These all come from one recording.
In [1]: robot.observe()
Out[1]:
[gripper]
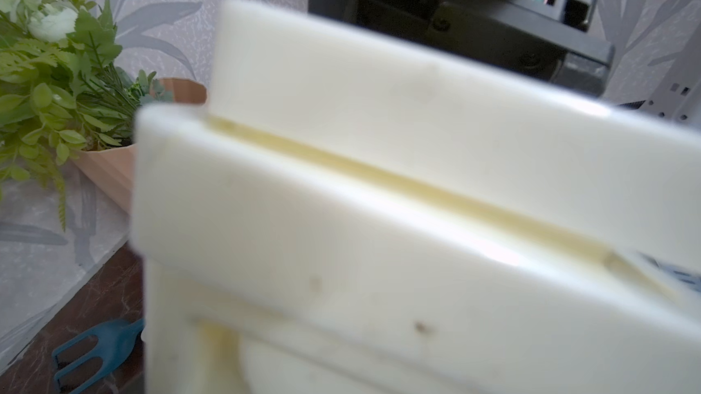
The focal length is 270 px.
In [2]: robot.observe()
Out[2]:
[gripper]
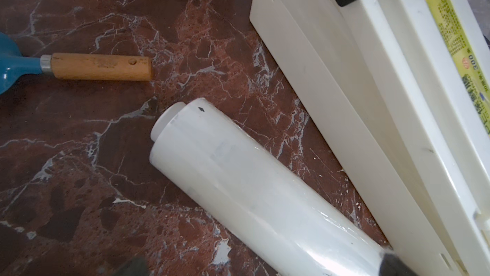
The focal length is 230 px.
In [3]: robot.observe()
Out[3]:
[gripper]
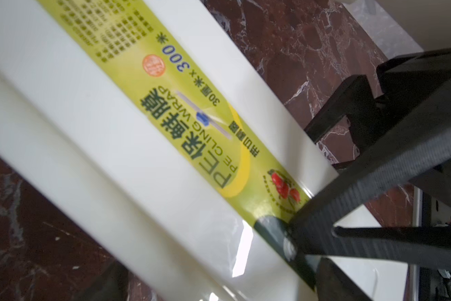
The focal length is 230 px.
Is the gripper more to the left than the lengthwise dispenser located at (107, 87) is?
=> no
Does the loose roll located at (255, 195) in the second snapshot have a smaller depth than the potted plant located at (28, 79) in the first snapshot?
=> yes
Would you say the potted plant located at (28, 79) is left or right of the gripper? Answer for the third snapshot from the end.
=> left
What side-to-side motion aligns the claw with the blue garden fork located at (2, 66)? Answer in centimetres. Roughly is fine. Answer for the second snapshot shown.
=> left 22 centimeters
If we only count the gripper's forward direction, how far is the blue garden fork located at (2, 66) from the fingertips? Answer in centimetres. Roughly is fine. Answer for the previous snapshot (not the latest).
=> roughly 14 centimeters
